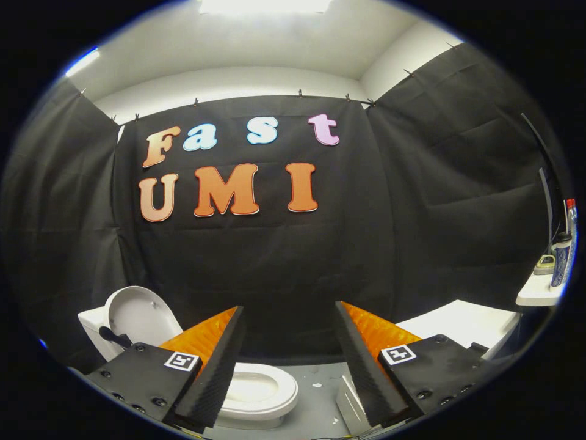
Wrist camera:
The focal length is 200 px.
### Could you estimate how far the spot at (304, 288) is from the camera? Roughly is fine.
114 centimetres

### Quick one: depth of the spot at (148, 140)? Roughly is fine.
119 centimetres

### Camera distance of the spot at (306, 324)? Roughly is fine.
112 centimetres

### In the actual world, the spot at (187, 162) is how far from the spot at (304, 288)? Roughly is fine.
123 centimetres

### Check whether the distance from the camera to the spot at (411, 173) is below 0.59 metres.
no

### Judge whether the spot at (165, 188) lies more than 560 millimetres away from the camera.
yes

